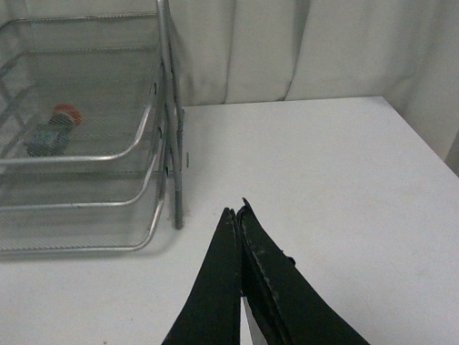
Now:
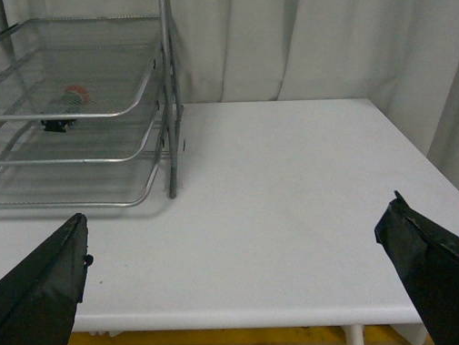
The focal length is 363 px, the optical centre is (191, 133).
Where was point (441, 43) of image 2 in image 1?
out of view
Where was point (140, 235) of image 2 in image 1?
[145, 278]
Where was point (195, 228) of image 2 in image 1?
hidden
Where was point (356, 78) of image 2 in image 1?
[371, 77]
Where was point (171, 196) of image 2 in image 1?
[177, 226]
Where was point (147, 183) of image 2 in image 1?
[152, 222]
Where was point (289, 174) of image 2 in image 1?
[304, 194]
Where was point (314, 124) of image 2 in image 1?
[328, 130]
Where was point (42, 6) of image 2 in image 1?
[22, 6]
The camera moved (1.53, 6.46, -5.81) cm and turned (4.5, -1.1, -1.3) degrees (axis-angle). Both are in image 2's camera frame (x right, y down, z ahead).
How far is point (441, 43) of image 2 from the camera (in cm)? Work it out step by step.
Match in image 1: out of view, so can't triangulate
Depth ~ 59.8 cm
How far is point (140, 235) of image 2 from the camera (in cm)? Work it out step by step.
Match in image 1: (145, 278)
Lens distortion: small
Without the rotation = (145, 278) rotated by (-4.5, 1.1, 1.3) degrees = (147, 311)
Shift in y = 311 - 235 = 76 px
Pixels from centre = 311 - 133 = 178 px
Depth = (focal length * move down - pixels from centre * move ahead) / shift = (363 * 6.46 - 178 * (-5.81)) / 76 = (2344.98 - (-1034.18)) / 76 = 3379.16 / 76 = 44.5 cm
